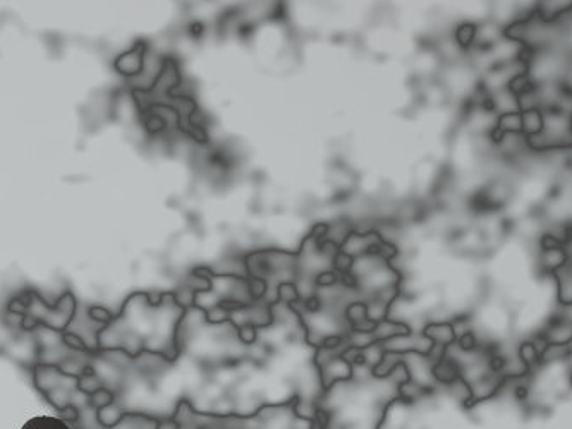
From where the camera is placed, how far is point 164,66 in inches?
8.42

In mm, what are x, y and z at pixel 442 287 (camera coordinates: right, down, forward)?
(40, 19, 230)

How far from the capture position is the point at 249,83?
214 mm

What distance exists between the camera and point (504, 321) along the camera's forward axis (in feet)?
0.764

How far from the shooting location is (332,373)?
240 millimetres

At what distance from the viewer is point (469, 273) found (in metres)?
0.229

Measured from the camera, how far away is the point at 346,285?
23.1cm

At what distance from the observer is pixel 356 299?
9.15 inches

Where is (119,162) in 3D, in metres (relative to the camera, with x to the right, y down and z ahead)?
(-0.040, -0.013, 0.222)

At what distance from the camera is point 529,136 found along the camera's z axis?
216 mm

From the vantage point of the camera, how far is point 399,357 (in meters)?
0.238

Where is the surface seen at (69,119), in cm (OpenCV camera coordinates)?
(-5.1, -2.3, 21.9)

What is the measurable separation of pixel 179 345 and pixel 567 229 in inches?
4.06
